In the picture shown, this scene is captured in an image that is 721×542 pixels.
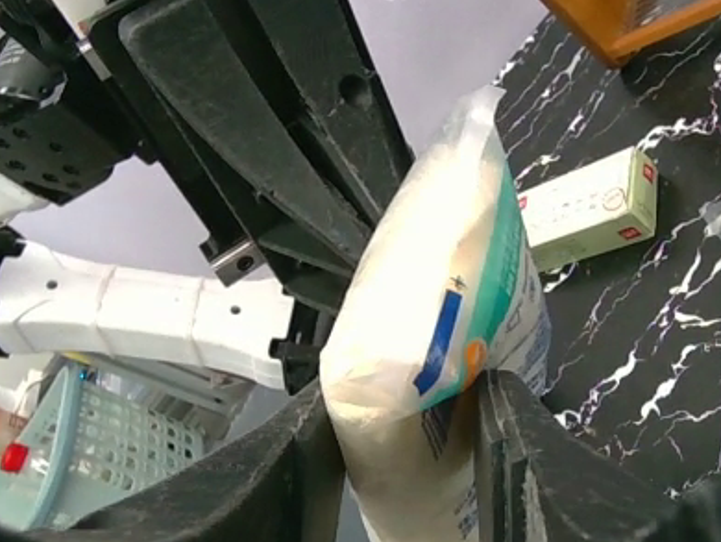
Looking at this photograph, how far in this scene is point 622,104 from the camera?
1.832 ft

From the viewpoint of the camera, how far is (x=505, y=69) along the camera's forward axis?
2.378 ft

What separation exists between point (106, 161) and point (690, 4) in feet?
1.481

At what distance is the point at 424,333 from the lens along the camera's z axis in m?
0.121

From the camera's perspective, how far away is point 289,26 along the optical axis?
0.193 metres

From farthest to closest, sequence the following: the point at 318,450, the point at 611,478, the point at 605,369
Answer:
the point at 605,369
the point at 318,450
the point at 611,478

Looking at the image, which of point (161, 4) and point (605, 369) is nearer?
point (161, 4)

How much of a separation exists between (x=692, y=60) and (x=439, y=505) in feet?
1.603

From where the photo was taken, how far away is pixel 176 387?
835 millimetres

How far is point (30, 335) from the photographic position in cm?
50.0

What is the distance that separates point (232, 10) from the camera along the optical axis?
196mm

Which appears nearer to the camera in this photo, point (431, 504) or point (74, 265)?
point (431, 504)

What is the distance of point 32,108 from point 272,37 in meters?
0.149

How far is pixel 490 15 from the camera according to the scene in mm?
719

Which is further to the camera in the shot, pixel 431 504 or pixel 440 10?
pixel 440 10

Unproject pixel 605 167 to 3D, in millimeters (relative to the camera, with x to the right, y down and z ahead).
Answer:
(168, -71, 487)

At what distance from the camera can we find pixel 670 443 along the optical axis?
1.287ft

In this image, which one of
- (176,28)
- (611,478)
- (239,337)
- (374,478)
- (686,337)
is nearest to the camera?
(611,478)

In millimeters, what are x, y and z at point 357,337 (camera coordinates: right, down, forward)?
(0, 11, 124)

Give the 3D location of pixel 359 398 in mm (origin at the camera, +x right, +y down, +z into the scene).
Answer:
(0, 21, 120)

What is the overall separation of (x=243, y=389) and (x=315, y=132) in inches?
26.76

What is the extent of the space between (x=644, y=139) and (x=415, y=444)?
0.461 metres

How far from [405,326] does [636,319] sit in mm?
371
